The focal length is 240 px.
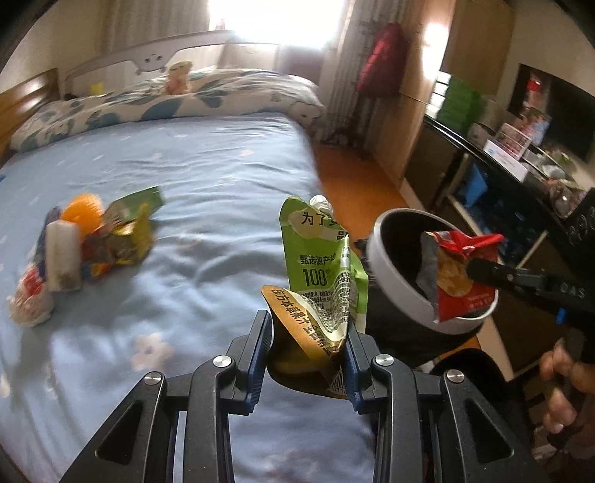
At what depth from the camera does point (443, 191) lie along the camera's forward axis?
1228 mm

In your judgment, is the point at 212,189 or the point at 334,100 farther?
the point at 334,100

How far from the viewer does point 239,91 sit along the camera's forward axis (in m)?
0.883

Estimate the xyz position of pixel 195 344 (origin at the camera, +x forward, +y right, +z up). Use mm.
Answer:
(217, -106, -105)

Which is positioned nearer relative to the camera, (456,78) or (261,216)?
(261,216)

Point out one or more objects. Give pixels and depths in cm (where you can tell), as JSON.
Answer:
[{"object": "blue bed sheet", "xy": [184, 176], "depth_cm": 50.0}, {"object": "trash bin", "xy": [386, 277]}]

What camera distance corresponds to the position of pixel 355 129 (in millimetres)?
2094

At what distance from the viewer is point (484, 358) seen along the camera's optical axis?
216 mm

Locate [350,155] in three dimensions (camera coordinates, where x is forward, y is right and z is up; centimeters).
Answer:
(204.9, 47.5, 77.8)

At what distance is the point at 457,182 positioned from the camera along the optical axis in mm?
1115

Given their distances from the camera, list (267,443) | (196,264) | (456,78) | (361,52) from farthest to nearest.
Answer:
(361,52) > (456,78) > (196,264) > (267,443)

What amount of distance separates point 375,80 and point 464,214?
47.48 inches

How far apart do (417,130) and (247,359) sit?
177.3 cm

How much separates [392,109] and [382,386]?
214.2 centimetres

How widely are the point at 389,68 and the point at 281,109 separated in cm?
121.0

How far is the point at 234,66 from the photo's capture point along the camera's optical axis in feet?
3.801

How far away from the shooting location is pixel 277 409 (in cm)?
19.1

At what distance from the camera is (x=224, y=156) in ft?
1.863
